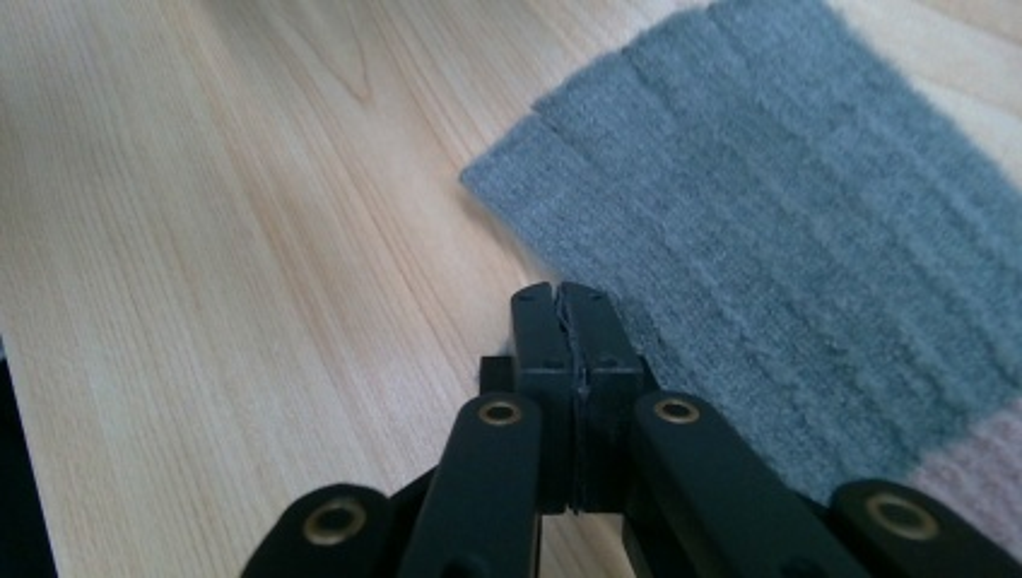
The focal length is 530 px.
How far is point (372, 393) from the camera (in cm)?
12.3
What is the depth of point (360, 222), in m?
0.14
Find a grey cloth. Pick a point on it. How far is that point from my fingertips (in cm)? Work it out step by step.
Where the fingertips would meet: at (551, 319), depth ≈ 11.2 cm
Grey cloth: at (736, 181), depth ≈ 11.1 cm
Ahead = object depth − fingertip depth = 11.1 − 11.2 = -0.1 cm
Right of the fingertips ≈ 3.9 cm
Down from the fingertips ≈ -2.9 cm
Straight-line distance = √(ahead² + right² + down²) = √((-0.1)² + 3.9² + (-2.9)²) = 4.9 cm
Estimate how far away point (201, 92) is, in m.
0.16
